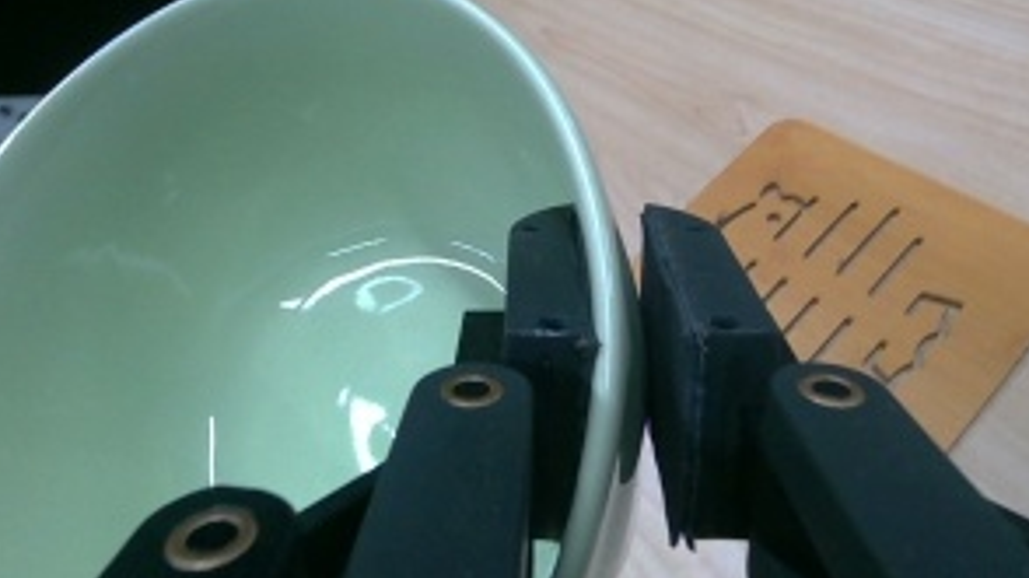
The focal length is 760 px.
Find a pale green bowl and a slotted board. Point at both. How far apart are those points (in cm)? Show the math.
Pale green bowl: at (215, 257), depth ≈ 17.9 cm
Slotted board: at (915, 285), depth ≈ 29.3 cm
Offset across the image ≈ 22.2 cm
Depth offset = 29.3 − 17.9 = 11.4 cm
Distance = √(offset across the image² + depth offset²) = √(22.2² + 11.4²) = 25.0 cm
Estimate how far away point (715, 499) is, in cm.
7.6
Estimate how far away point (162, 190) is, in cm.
17.2
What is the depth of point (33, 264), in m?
0.16
